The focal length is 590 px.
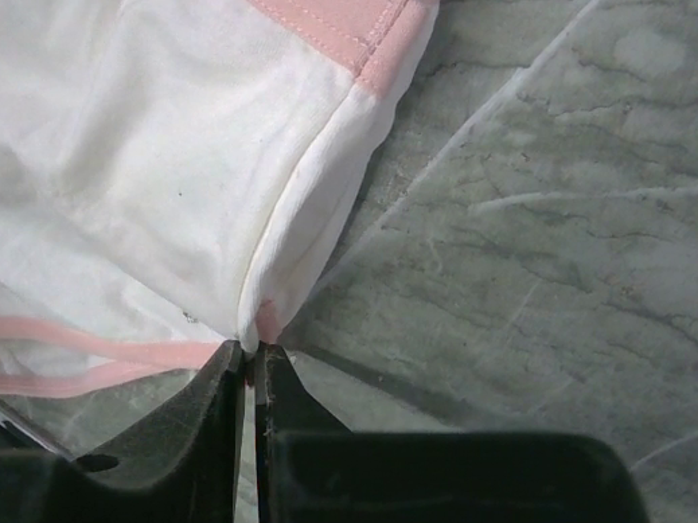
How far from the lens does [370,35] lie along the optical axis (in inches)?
4.53

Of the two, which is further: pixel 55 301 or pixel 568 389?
pixel 55 301

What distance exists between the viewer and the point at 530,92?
4.42 inches

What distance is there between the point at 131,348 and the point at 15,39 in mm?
95

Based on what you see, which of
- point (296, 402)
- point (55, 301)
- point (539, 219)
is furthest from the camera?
point (55, 301)

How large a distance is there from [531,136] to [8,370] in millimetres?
209

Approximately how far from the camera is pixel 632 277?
118mm

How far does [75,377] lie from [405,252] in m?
0.139

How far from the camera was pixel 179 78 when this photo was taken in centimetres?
13.5

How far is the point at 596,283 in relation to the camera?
12.1cm

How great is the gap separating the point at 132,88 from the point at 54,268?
71 millimetres

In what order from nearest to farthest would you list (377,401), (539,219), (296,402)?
(296,402) → (539,219) → (377,401)

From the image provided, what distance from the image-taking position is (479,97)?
11.6cm

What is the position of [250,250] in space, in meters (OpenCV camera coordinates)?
(-0.024, -0.002, 0.137)

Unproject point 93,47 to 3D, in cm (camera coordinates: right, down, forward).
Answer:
(-6.5, -5.5, 14.3)

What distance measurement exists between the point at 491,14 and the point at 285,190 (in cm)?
5.3

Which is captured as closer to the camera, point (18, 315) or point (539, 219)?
point (539, 219)

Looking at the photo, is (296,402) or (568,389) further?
(568,389)

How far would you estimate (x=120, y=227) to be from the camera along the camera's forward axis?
0.509 feet

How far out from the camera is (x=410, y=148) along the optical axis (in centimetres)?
12.5

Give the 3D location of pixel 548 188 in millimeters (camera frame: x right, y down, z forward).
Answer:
(38, -14, 118)

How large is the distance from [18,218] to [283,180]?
103 mm

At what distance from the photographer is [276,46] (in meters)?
0.124
